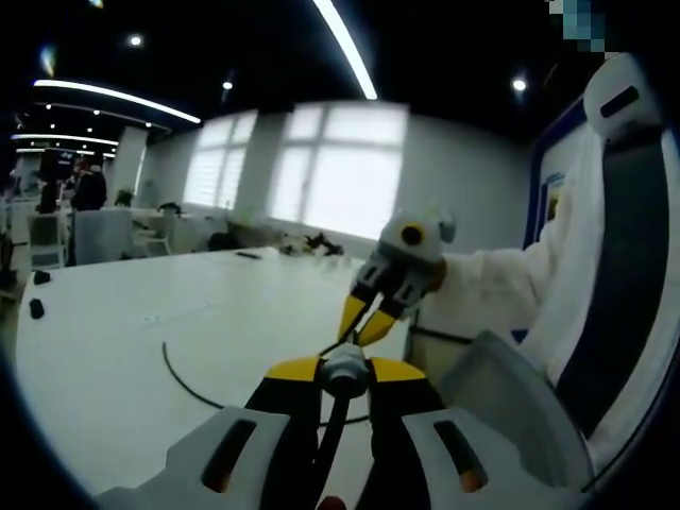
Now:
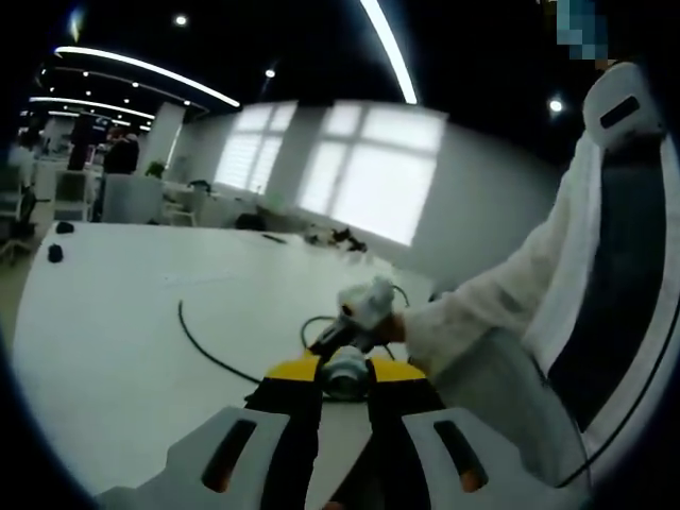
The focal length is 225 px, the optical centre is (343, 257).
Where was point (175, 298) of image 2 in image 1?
[158, 340]
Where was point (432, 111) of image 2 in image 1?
[394, 103]
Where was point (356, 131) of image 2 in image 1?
[319, 133]
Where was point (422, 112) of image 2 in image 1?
[383, 106]
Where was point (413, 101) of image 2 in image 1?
[373, 96]
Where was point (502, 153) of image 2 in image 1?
[468, 138]
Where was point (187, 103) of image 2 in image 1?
[149, 125]
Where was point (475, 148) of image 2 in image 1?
[440, 136]
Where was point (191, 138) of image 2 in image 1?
[156, 160]
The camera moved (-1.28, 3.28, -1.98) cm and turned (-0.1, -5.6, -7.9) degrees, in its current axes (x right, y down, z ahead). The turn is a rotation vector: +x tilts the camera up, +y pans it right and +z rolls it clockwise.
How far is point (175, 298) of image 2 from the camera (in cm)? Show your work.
In image 1: (158, 340)
Lens distortion: too large to triangulate
Depth by eye: about 42.7 cm
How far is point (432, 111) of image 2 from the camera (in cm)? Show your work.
In image 1: (394, 103)
Lens distortion: too large to triangulate
Depth by eye: about 217.5 cm
